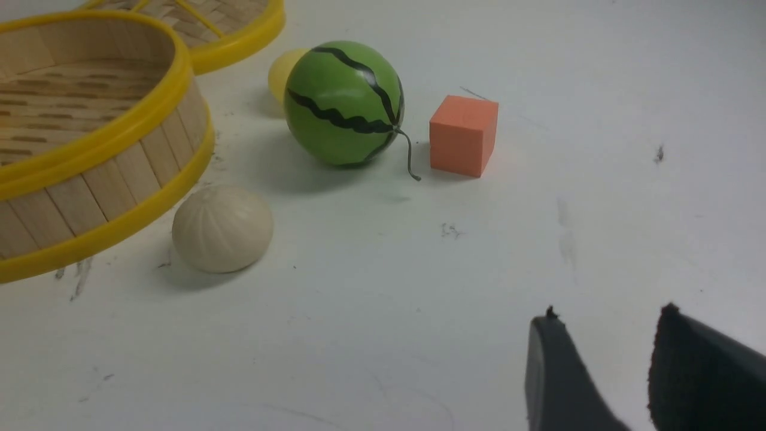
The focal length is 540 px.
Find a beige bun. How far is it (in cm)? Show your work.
Pixel: (223, 227)
Edges: (172, 229), (273, 229)
Size in the image = 273 - 172 = 101 px
Physical size ~ 5.2 cm
Distance = focal length * physical size / size in the image = 540 * 5.2 / 101 = 27.8 cm
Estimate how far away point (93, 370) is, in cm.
26.2
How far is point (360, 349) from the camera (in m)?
0.263
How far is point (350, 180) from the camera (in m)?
0.344
